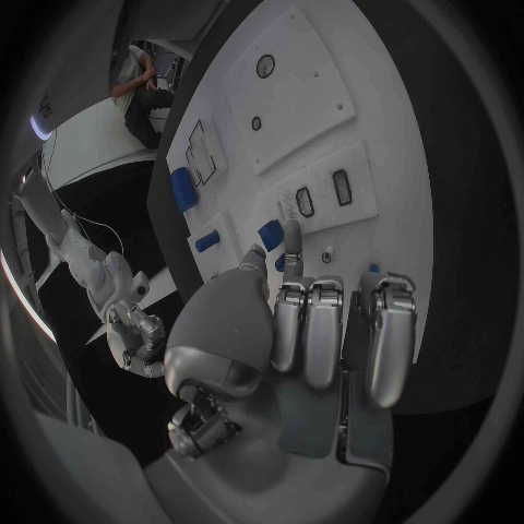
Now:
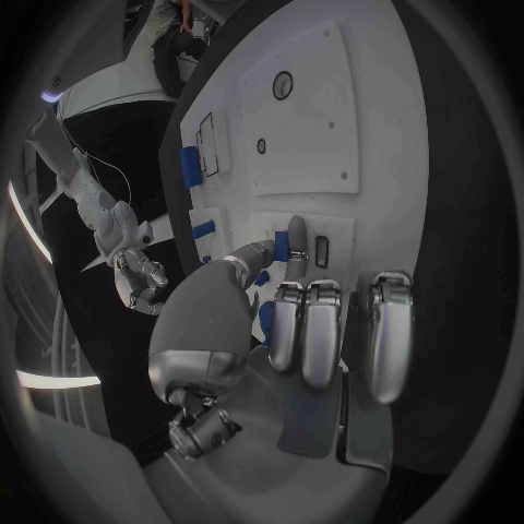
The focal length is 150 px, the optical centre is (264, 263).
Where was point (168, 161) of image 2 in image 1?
[158, 203]
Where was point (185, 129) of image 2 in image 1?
[172, 159]
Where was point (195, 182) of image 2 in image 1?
[190, 203]
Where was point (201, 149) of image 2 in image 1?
[193, 163]
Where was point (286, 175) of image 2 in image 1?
[287, 134]
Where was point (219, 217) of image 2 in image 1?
[222, 221]
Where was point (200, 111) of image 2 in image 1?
[185, 133]
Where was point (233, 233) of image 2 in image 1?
[239, 233]
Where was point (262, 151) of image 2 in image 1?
[258, 127]
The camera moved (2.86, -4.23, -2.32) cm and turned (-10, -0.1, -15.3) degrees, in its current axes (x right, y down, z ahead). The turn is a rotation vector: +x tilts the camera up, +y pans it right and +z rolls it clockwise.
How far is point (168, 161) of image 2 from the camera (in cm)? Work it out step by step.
Match in image 1: (158, 203)
Lens distortion: too large to triangulate
Depth by eye ≈ 39.2 cm
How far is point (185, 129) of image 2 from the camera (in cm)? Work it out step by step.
Match in image 1: (172, 159)
Lens distortion: too large to triangulate
Depth by eye ≈ 24.6 cm
